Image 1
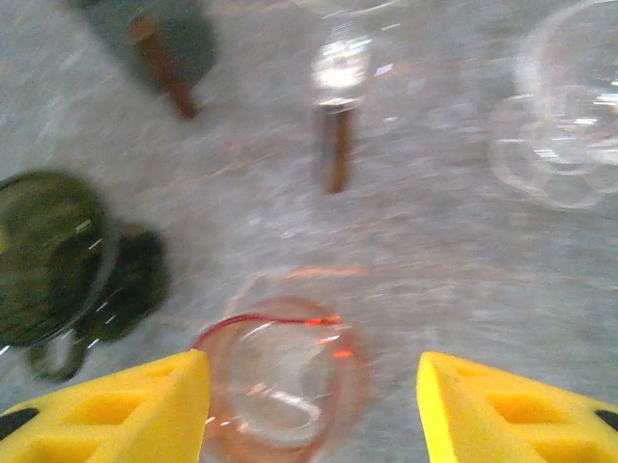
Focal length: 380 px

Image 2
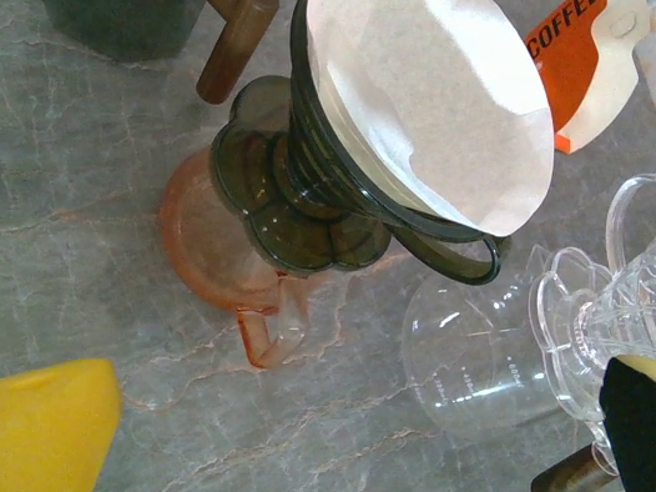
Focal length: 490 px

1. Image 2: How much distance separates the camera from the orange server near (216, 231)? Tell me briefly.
Close to 25.5 cm.
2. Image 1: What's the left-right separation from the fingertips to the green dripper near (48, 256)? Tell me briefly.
Approximately 16.7 cm to the left.
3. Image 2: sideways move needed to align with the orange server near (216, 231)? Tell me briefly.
Probably 7.4 cm to the left.
